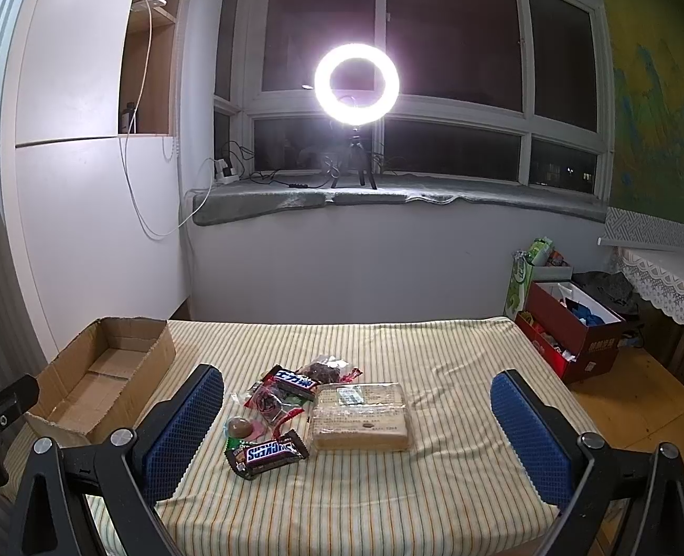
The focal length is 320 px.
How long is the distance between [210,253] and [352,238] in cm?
44.6

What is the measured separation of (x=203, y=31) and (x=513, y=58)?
163.1 centimetres

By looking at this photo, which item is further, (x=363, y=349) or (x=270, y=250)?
(x=270, y=250)

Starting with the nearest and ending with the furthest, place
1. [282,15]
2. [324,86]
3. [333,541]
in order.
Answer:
[333,541] → [324,86] → [282,15]

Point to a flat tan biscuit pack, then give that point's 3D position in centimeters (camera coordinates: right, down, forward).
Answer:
(361, 415), at (2.1, 15.2, 33.6)

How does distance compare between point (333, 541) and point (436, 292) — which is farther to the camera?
point (436, 292)

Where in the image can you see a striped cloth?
(406, 512)

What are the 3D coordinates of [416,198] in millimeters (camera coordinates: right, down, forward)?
(218, -234, 914)

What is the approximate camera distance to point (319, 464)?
303 mm

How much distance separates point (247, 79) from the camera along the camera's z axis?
54.31 inches

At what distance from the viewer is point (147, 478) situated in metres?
0.057

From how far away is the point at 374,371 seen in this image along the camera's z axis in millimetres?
460

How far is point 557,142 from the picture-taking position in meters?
1.513

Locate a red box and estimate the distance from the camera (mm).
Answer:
(571, 336), 703 mm

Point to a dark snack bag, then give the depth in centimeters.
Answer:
[324, 370], 42.9 centimeters

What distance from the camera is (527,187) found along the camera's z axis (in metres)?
1.577

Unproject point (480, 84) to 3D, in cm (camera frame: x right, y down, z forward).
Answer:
(75.5, -106.9, 143.6)

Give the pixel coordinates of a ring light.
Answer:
(356,82)

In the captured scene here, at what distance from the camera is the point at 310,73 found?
141.0 cm

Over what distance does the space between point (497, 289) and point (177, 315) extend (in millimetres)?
1080

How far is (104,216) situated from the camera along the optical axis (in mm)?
536

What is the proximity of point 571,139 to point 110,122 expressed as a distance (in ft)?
7.262

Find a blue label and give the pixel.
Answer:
(294, 381)
